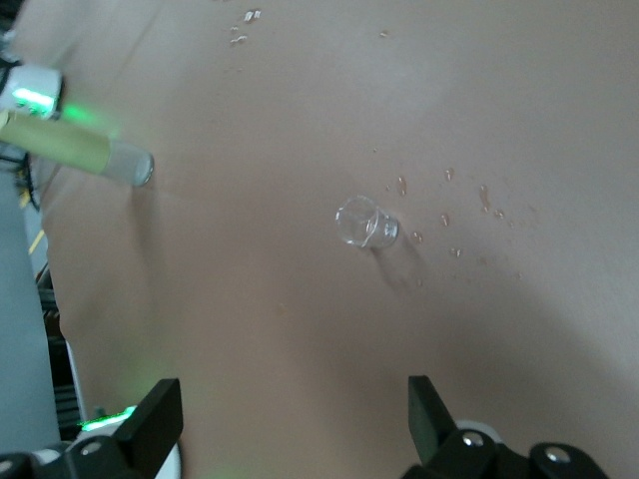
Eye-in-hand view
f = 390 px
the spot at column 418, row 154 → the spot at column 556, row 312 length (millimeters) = 213
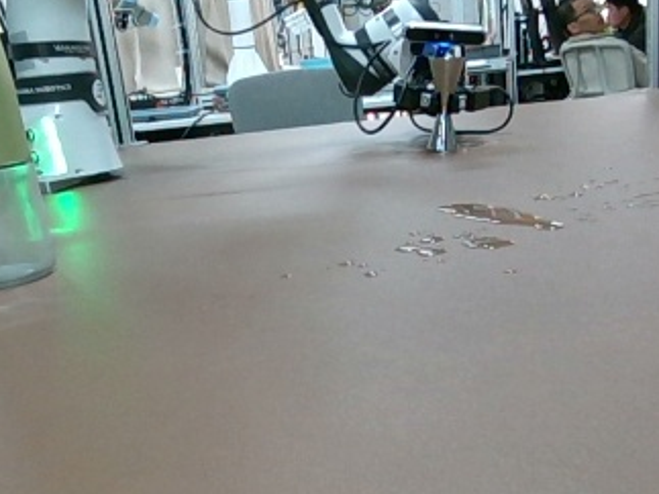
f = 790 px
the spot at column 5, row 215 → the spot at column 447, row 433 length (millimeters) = 405
